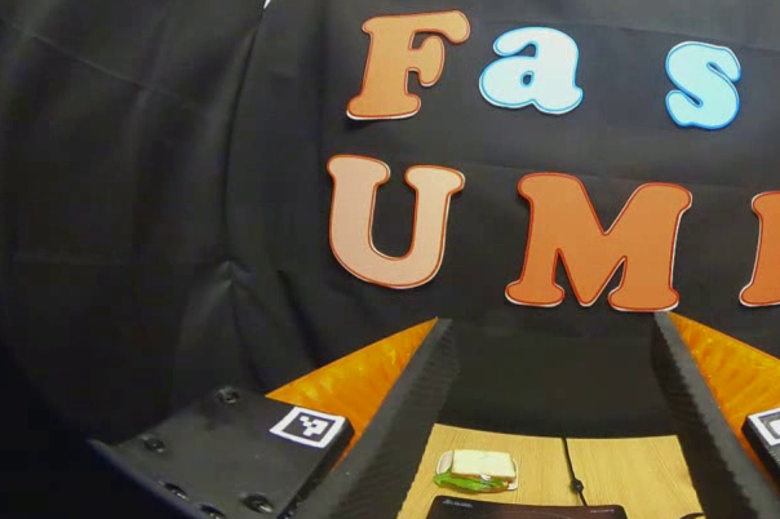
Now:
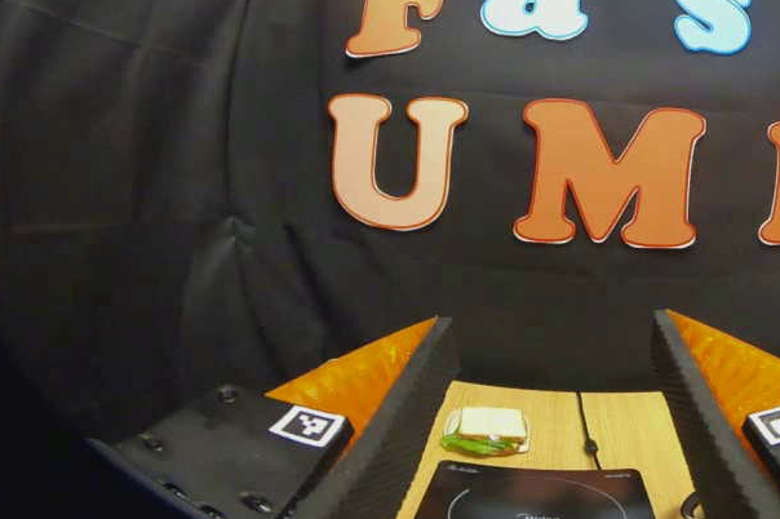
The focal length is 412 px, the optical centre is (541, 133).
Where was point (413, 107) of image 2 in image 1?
[412, 174]
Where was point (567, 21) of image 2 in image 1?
[563, 95]
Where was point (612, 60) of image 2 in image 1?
[605, 134]
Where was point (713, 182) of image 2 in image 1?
[697, 251]
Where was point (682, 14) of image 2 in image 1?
[674, 90]
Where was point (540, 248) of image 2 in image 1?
[530, 310]
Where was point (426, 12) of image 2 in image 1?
[426, 78]
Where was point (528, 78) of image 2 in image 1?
[524, 150]
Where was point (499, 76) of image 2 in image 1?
[495, 147]
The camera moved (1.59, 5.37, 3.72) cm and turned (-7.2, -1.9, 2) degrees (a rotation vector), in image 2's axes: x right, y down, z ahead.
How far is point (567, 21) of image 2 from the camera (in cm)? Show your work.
Match in image 1: (563, 95)
Lens distortion: too large to triangulate
Estimated depth ≈ 80.4 cm
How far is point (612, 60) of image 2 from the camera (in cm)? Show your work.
Match in image 1: (605, 134)
Lens distortion: too large to triangulate
Estimated depth ≈ 78.2 cm
